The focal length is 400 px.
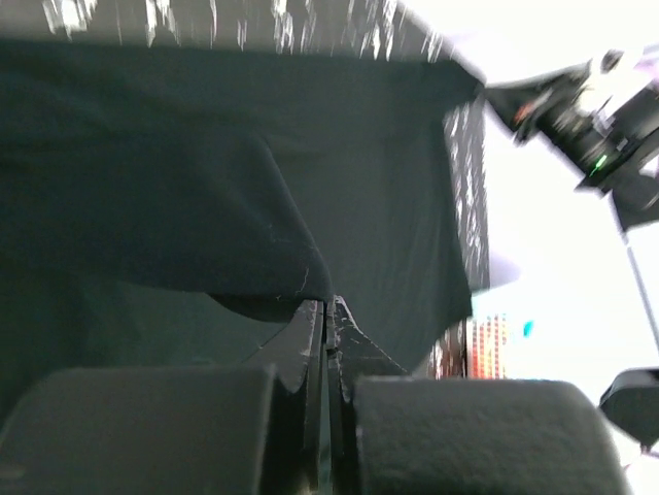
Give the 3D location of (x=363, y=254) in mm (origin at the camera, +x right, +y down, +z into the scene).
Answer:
(40, 4, 483)

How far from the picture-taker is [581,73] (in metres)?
0.523

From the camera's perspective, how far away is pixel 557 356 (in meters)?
0.823

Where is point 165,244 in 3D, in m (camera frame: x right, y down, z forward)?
(-0.094, -0.004, 0.227)

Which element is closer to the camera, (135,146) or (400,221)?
(135,146)

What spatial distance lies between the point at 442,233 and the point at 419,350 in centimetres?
19.5

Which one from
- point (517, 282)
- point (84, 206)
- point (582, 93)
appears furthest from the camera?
point (517, 282)

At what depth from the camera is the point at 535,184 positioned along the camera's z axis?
83.8cm

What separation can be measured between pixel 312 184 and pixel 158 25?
191 mm

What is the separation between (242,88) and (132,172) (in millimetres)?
151

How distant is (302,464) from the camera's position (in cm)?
6.5

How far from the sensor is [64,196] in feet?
0.716

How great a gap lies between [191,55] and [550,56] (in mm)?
717

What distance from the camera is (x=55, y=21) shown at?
0.238 metres

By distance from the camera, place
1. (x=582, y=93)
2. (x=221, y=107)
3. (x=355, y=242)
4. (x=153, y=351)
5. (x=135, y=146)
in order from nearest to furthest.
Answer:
(x=135, y=146)
(x=153, y=351)
(x=221, y=107)
(x=355, y=242)
(x=582, y=93)

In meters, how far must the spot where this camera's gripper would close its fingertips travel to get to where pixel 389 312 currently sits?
0.391

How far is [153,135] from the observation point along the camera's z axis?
263mm

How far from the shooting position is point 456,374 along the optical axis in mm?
694

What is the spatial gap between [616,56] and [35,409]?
0.697 m

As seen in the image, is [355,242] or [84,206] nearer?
[84,206]

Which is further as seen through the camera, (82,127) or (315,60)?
(315,60)

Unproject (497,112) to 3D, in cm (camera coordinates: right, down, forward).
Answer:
(23.6, -19.6, 56.5)

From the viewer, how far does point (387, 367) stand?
8.1 cm

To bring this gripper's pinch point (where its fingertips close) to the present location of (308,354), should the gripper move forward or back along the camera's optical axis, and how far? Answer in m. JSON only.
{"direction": "back", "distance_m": 0.061}

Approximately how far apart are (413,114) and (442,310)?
0.310 m

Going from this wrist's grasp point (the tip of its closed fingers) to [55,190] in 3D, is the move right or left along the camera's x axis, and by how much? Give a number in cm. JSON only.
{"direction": "left", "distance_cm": 14.9}

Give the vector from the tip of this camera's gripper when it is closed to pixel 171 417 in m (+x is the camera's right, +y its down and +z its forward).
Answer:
(-0.011, -0.006, -0.118)
